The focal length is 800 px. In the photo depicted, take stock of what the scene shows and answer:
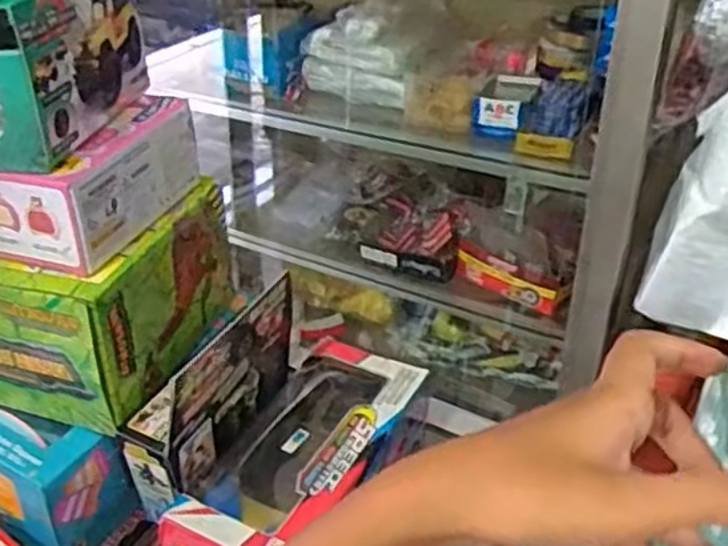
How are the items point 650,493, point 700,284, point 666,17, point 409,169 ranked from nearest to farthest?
1. point 650,493
2. point 666,17
3. point 700,284
4. point 409,169

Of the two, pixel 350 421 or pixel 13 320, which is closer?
pixel 13 320

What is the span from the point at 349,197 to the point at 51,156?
894 mm

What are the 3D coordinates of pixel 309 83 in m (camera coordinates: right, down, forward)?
(-0.084, -0.282, 1.196)

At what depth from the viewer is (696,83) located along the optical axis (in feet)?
2.731

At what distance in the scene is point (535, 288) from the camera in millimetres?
1090

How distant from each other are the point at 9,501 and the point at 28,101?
253 millimetres

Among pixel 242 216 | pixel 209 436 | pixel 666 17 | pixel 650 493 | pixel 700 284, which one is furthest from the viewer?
pixel 242 216

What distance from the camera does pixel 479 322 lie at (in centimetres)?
135.3

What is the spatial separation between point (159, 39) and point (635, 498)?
3.928 ft

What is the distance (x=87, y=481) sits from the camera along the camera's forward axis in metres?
0.466

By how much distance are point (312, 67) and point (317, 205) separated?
23.1cm

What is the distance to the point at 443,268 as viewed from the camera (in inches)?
45.24

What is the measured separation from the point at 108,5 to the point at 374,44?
2.165 feet

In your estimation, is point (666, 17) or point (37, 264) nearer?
point (37, 264)

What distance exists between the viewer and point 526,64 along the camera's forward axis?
46.46 inches

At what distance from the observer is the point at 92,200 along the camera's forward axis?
419 millimetres

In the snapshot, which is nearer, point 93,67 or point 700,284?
point 93,67

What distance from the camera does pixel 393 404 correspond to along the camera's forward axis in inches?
21.14

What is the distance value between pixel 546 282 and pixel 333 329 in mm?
451

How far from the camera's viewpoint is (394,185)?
4.244ft

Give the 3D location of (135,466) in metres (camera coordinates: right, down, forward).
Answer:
(-0.138, 0.117, 0.467)

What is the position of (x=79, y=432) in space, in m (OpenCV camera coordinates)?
(-0.171, 0.096, 0.462)
